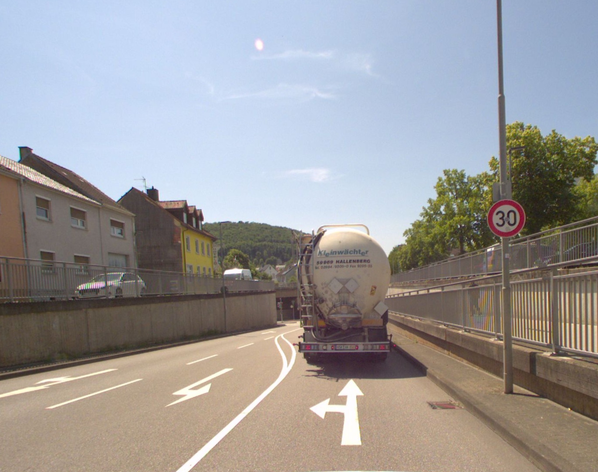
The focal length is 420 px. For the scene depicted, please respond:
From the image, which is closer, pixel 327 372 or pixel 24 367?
pixel 327 372

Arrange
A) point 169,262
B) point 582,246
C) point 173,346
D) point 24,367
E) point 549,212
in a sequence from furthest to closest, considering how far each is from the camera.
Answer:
point 169,262 → point 173,346 → point 549,212 → point 24,367 → point 582,246

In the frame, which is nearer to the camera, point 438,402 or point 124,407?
point 438,402

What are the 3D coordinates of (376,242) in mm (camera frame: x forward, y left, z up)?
(10950, -2042, -174)

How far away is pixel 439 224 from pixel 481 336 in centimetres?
2863

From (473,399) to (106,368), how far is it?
10844 millimetres

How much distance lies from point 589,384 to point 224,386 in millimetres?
6774

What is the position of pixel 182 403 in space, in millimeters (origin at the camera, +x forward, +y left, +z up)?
(7061, 1962, -2818)

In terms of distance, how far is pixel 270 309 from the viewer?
2022 inches

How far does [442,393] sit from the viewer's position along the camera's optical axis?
23.4 ft

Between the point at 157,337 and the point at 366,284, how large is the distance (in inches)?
576

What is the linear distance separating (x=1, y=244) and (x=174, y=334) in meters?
9.10

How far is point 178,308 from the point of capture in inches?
965

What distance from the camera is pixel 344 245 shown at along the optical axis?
10.8 metres

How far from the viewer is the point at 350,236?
1093 centimetres

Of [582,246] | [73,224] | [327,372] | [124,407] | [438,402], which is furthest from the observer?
[73,224]

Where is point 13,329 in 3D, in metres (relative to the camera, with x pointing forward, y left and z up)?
(12.85, 8.16, -2.72)

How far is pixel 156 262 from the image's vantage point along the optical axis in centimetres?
4750

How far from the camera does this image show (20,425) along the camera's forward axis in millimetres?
6008

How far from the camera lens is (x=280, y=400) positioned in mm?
7167

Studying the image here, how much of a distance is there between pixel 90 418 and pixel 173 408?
1166 mm

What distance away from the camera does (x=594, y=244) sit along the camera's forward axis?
10.6m

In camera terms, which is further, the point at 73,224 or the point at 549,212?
the point at 73,224
